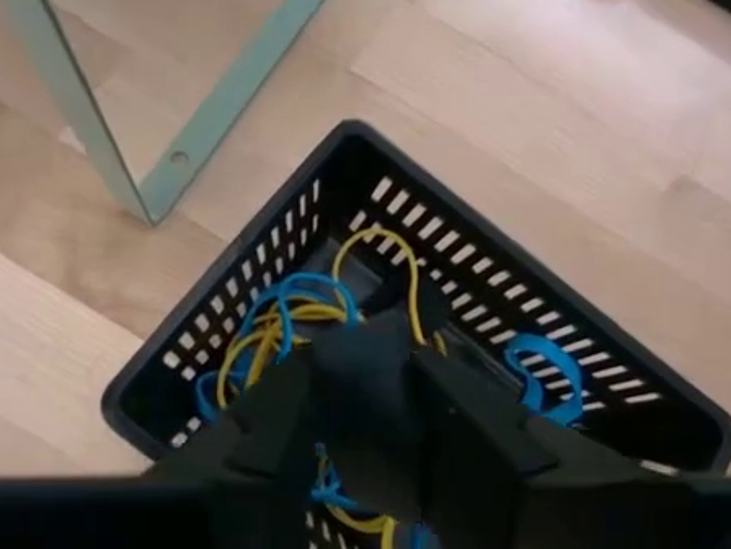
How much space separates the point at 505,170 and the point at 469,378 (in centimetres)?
16.8

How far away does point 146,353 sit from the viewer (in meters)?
0.134

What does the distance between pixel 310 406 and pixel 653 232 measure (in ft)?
0.709

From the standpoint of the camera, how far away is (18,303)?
177 millimetres

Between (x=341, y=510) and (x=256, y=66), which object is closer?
(x=341, y=510)

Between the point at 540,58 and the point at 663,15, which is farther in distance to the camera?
the point at 663,15

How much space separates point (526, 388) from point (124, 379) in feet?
0.478

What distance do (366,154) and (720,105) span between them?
0.687 feet

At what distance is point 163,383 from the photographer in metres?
0.150

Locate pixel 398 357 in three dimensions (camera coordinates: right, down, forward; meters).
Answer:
(0.006, 0.015, 0.098)

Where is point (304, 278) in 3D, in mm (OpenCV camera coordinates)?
(-21, 1, 182)

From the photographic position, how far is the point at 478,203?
23.1cm

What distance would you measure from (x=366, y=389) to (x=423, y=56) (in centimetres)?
19.0

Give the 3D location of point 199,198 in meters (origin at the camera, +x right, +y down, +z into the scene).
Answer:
(-0.064, -0.030, 0.201)

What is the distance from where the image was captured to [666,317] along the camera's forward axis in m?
0.241

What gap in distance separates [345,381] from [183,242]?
0.409 feet

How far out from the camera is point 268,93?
0.717ft

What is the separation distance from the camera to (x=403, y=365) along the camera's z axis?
0.098m

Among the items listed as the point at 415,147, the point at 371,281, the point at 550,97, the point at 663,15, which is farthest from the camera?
the point at 663,15

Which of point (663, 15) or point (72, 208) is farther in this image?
point (663, 15)

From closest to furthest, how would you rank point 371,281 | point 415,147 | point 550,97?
point 371,281
point 415,147
point 550,97

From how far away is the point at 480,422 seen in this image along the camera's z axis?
0.073 meters

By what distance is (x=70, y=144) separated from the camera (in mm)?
193
